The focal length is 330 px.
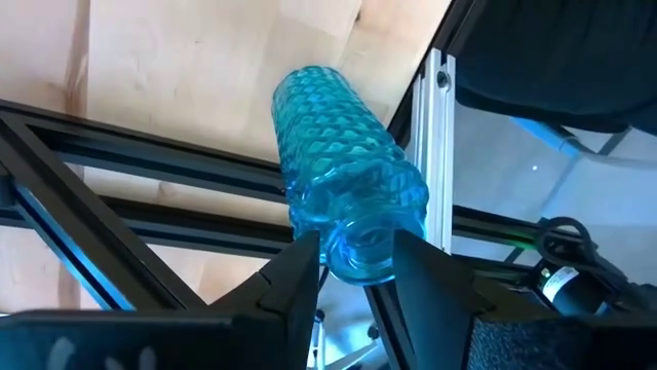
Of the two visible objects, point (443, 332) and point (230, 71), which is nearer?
point (443, 332)

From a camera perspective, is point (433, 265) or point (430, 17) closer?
point (433, 265)

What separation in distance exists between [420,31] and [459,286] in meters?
0.18

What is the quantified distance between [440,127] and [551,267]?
24.0cm

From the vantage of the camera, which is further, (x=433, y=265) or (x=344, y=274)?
(x=344, y=274)

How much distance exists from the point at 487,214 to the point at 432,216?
13.9 centimetres

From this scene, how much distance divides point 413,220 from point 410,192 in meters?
0.01

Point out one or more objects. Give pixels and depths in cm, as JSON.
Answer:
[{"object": "blue vase", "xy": [344, 210], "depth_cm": 11.6}]

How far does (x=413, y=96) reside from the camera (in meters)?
0.22

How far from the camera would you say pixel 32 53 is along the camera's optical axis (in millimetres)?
173

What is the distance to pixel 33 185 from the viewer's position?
14.8 cm

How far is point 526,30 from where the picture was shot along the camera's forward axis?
0.22 m

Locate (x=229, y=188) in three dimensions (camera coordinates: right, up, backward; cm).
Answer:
(-6.9, 0.0, -22.6)

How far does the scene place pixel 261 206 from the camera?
0.25 m

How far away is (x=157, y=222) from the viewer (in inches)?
8.87

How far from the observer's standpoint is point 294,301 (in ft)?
0.21

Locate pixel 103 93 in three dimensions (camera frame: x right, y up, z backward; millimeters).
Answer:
(-132, 55, -191)

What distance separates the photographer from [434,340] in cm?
7.5
